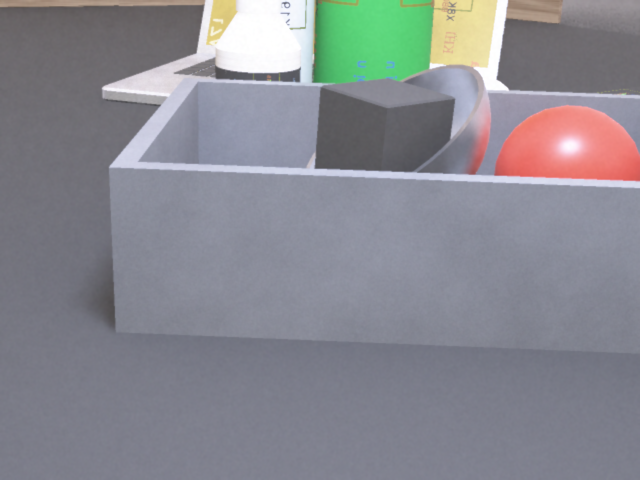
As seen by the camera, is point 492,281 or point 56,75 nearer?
point 492,281

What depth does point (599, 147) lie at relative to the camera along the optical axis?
1.623 ft

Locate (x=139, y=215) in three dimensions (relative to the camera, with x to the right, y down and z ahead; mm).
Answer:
(-76, -10, 409)

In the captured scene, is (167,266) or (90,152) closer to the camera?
(167,266)

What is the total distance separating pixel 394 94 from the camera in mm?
454

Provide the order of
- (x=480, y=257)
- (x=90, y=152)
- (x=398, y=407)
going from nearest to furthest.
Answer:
(x=398, y=407)
(x=480, y=257)
(x=90, y=152)

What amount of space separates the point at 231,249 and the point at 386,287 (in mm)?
68

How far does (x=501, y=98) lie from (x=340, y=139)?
0.527ft

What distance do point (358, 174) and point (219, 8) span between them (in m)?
0.705

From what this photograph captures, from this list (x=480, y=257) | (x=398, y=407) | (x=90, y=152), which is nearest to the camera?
(x=398, y=407)

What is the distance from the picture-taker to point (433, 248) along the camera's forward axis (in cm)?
41.1

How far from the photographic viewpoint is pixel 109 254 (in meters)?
0.516

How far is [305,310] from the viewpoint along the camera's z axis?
42.2 cm

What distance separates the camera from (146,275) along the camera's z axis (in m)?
0.418

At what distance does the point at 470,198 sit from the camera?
0.403 meters

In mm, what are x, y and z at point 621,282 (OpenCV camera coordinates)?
(128, 18, 414)

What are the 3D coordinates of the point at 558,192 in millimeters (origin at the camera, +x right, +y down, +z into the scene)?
(98, -20, 401)

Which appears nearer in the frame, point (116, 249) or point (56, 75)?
point (116, 249)

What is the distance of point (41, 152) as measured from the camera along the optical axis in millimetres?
702

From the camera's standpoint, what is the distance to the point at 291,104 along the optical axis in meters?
0.584

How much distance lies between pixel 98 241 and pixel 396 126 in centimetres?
19.0

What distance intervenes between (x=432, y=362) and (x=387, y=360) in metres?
0.019
